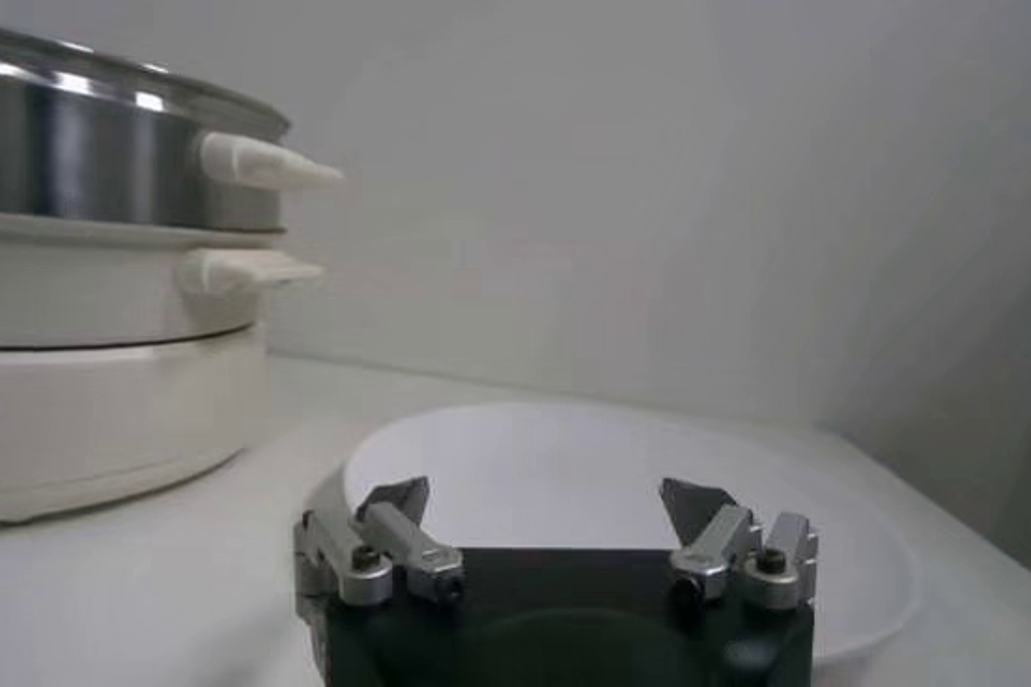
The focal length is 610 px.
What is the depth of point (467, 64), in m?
0.626
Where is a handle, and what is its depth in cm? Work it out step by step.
Position in the image: (243, 161)
Edges: (200, 154), (341, 175)
Span in the image = √((341 − 200)² + (175 − 154)²) = 143 px
True span ≈ 8.0 cm
Distance from the camera = focal length × true span / span in the image = 610 × 8.0 / 143 = 34.1 cm
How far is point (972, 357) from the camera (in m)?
0.643
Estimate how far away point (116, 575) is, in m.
0.269
